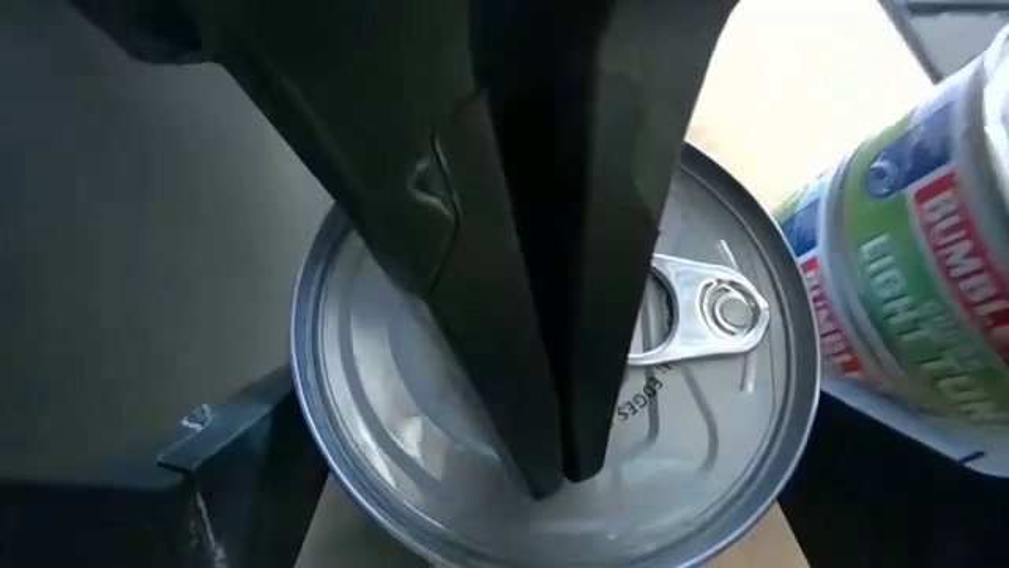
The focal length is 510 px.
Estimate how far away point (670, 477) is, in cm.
8.0
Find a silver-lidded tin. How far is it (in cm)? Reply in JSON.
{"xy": [713, 417], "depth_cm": 8.2}
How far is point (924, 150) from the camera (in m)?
0.087
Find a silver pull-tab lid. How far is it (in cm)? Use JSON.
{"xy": [719, 306], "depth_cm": 8.6}
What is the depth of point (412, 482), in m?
0.077
